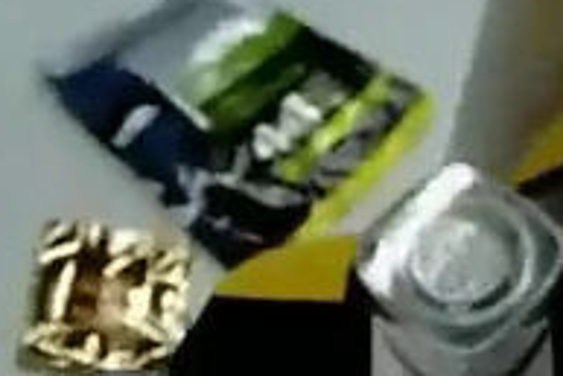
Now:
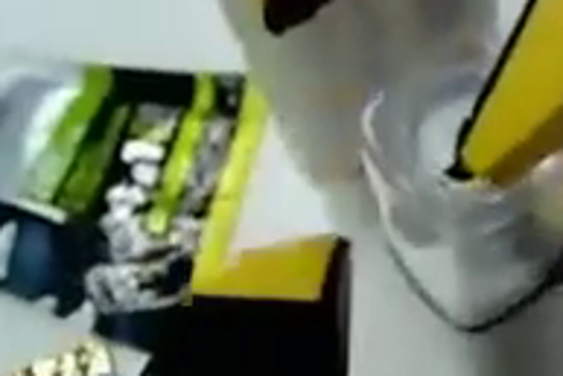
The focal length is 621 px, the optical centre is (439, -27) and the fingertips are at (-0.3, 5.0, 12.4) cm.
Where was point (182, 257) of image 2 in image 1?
[297, 210]
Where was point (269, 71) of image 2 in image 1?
[444, 100]
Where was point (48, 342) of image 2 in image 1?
[139, 216]
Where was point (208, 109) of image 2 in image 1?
[375, 101]
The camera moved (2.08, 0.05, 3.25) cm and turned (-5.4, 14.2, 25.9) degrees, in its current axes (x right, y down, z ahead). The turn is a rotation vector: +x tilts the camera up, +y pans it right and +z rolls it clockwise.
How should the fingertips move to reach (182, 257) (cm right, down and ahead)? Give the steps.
Match in image 1: (297, 210)
Lens distortion: too large to triangulate
Depth by eye ≈ 18.1 cm
Right of the camera ≈ -8.7 cm
Down from the camera ≈ 9.6 cm
Offset = (right, down, depth) − fingertips = (-8.7, 9.6, 18.1) − (-0.3, 5.0, 12.4) = (-8.4, 4.6, 5.7) cm
Is that point where the fingertips would close? no
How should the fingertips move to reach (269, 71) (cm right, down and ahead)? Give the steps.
Match in image 1: (444, 100)
Lens distortion: too large to triangulate
Depth by eye ≈ 14.0 cm
Right of the camera ≈ -4.0 cm
Down from the camera ≈ 2.3 cm
Offset = (right, down, depth) − fingertips = (-4.0, 2.3, 14.0) − (-0.3, 5.0, 12.4) = (-3.7, -2.7, 1.6) cm
Is that point where the fingertips would close? no
